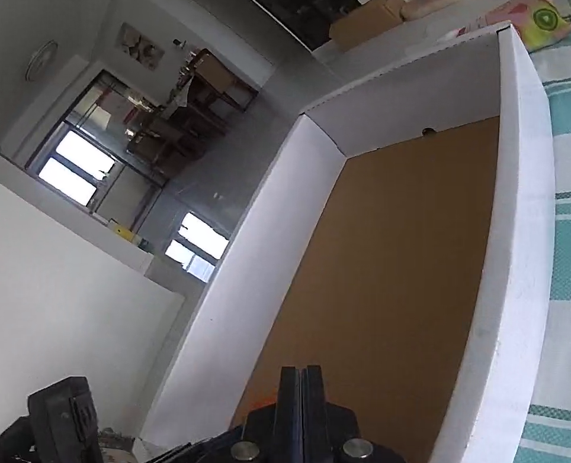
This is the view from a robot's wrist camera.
1. Calculate the distance from the surface at (x=232, y=371) to the surface at (x=396, y=209). [millimeters] A rough figure will do.
248
2. What's the distance from my viewpoint to the surface at (x=482, y=355)? [millimeters] A rough figure will do.
128
3. Does the surface at (x=41, y=89) lie farther from the camera than the surface at (x=396, y=209)?
yes
